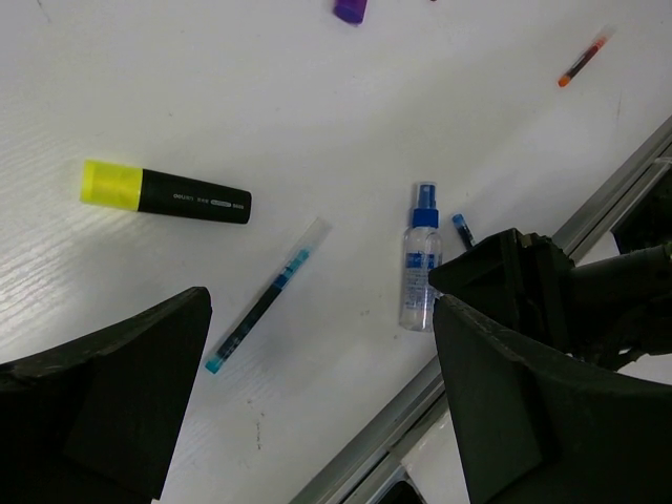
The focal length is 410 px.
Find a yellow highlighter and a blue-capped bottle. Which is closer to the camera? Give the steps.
Yellow highlighter: at (129, 188), depth ≈ 25.1 cm
Blue-capped bottle: at (423, 246), depth ≈ 36.2 cm
Comparison: 25.1 < 36.2
Closer: yellow highlighter
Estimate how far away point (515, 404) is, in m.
0.08
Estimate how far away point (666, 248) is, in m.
0.23
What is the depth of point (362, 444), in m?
0.36
